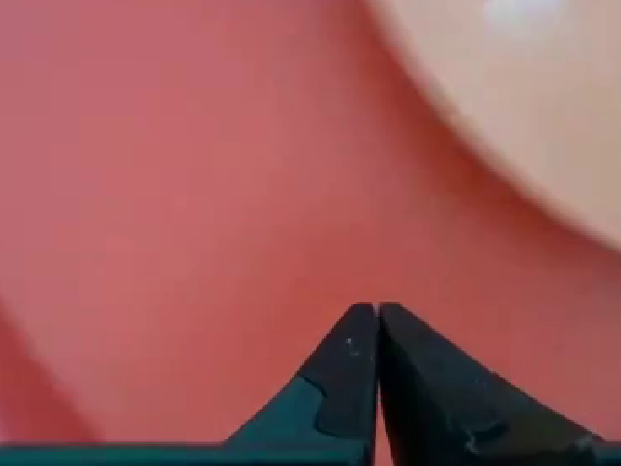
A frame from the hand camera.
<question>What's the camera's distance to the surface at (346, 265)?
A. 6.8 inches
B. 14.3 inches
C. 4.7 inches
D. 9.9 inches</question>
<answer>A.</answer>
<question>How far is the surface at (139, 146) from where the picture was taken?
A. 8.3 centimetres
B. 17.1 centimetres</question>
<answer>B.</answer>
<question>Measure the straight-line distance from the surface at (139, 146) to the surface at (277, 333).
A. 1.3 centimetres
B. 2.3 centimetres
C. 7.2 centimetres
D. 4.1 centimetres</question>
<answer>C.</answer>
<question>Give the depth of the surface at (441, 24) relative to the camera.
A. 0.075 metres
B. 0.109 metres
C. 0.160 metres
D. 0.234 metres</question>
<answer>C.</answer>
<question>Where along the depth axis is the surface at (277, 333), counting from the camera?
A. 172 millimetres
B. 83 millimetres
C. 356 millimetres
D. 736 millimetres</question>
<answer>A.</answer>
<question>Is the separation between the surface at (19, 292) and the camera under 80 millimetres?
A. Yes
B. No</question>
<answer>B.</answer>
